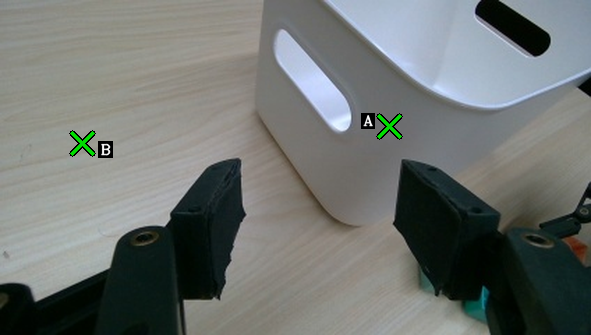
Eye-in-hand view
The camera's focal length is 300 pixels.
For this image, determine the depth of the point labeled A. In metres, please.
Approximately 0.150 meters.
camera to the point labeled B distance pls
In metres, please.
Approximately 0.243 meters.
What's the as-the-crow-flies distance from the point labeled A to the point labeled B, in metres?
Approximately 0.237 meters.
